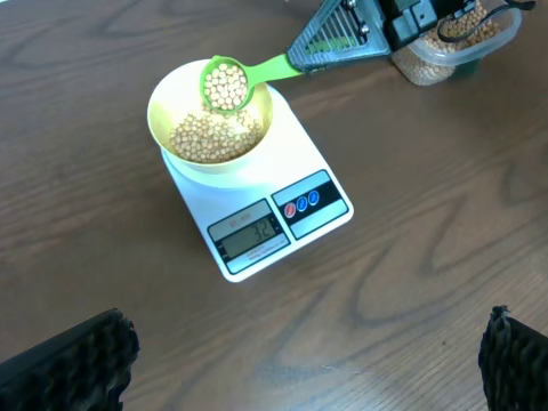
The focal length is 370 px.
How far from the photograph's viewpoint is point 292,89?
1.537 feet

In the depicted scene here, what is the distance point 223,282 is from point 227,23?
13.76 inches

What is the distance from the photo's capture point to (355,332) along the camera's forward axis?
14.13 inches

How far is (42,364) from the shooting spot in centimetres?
7.2

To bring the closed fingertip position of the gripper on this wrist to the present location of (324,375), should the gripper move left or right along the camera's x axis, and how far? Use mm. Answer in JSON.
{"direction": "right", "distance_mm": 39}

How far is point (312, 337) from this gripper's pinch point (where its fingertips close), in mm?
281

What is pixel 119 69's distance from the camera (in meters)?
0.478

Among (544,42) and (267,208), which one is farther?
(544,42)

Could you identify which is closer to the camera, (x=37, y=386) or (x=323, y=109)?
(x=37, y=386)

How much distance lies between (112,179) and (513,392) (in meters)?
0.416

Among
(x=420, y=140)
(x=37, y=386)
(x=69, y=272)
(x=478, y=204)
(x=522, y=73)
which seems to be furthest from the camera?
(x=522, y=73)

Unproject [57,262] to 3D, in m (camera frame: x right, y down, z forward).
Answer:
(-0.211, 0.056, 0.386)

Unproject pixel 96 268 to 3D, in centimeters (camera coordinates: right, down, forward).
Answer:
(-17.3, 6.3, 38.4)

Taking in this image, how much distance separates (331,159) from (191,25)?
0.267m

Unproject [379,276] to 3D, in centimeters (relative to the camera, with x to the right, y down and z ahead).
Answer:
(11.1, 7.5, 37.9)

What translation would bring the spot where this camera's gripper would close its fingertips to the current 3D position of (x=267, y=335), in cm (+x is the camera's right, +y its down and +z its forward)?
(-1.4, 9.1, 26.4)

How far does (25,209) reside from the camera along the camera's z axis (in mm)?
407

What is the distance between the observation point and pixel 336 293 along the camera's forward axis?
0.373 m

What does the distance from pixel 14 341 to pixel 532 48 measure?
72.2 cm

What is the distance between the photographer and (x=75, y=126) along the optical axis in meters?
0.445

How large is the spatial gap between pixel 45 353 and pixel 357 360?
324mm

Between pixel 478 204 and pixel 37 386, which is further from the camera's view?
pixel 478 204

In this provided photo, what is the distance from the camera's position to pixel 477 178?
1.386 feet

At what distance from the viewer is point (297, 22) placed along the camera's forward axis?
1.683 feet

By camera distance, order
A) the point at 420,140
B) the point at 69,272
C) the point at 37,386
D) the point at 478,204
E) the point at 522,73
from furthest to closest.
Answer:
the point at 522,73, the point at 420,140, the point at 478,204, the point at 69,272, the point at 37,386

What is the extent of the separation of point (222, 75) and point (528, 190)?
37.4 cm

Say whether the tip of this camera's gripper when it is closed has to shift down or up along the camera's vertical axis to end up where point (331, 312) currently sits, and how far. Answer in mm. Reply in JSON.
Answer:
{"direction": "down", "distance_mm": 73}
